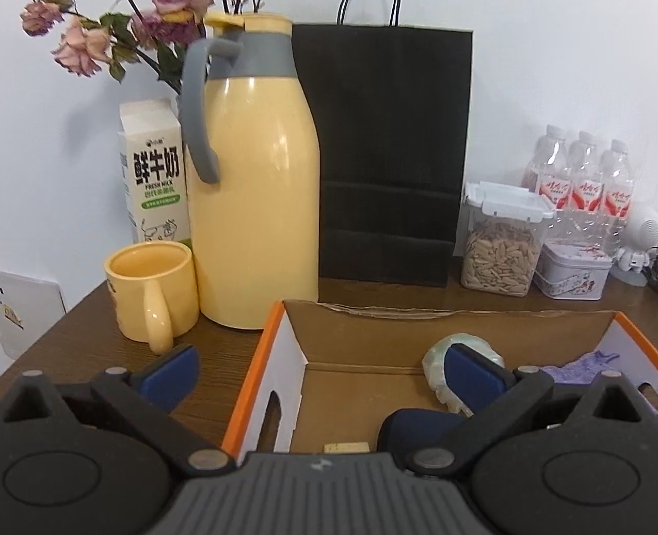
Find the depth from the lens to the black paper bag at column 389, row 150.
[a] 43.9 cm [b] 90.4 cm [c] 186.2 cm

[a] 43.9 cm

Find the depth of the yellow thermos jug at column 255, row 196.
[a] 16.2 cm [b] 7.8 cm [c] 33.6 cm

[c] 33.6 cm

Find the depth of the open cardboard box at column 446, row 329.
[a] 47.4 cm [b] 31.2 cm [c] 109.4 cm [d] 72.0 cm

[b] 31.2 cm

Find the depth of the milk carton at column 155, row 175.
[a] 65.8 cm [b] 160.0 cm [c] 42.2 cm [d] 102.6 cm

[c] 42.2 cm

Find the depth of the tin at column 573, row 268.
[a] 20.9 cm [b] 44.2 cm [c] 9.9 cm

[b] 44.2 cm

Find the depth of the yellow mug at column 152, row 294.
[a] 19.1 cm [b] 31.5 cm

[b] 31.5 cm

